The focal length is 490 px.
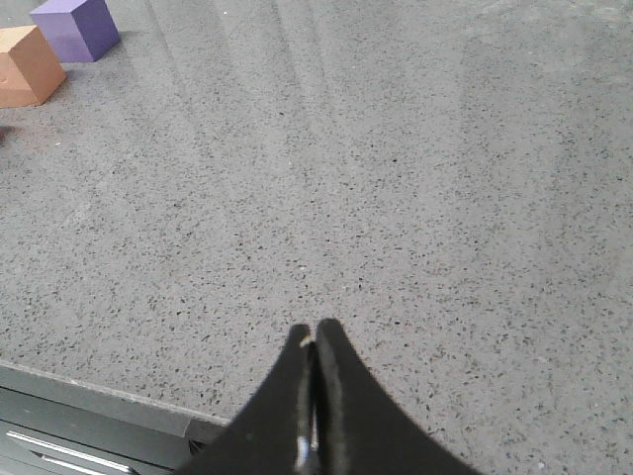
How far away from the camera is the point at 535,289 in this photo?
0.897 feet

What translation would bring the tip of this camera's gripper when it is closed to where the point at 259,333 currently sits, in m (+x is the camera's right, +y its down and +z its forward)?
(-0.034, 0.030, 0.162)

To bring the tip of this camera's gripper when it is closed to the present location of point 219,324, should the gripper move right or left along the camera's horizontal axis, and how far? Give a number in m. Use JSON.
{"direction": "left", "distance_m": 0.059}

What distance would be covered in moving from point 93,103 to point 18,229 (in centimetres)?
18.3

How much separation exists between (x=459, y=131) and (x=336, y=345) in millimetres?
323

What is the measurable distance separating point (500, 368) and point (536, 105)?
24.2cm

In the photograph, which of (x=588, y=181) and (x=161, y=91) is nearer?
(x=588, y=181)

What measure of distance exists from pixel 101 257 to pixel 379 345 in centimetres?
20.5

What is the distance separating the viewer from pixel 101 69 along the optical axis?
566mm

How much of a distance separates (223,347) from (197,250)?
83mm

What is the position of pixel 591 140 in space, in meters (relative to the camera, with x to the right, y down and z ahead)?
(0.202, -0.062, 0.356)

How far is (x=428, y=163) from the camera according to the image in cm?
36.3

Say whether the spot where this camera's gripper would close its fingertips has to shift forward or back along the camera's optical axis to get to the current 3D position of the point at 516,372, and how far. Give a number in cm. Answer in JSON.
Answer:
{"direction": "forward", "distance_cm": 12.5}

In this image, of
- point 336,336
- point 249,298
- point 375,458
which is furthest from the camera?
point 249,298

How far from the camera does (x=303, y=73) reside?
1.611ft

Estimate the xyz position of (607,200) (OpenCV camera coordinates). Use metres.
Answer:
(0.187, -0.016, 0.312)

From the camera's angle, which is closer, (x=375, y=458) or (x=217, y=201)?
(x=375, y=458)

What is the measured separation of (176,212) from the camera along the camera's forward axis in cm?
36.6

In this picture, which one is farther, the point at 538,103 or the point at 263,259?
the point at 538,103

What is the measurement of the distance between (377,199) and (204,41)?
35.7 cm

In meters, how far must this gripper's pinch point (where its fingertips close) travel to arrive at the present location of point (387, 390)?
0.141

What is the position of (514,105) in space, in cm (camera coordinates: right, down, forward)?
(16.4, -9.8, 39.9)

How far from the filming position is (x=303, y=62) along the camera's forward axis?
0.507 m

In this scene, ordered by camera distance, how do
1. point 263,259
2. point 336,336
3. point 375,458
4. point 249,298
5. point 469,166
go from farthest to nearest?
point 469,166 > point 263,259 > point 249,298 > point 336,336 > point 375,458

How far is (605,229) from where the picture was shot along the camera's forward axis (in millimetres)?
297

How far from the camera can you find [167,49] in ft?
1.899

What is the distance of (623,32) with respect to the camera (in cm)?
45.7
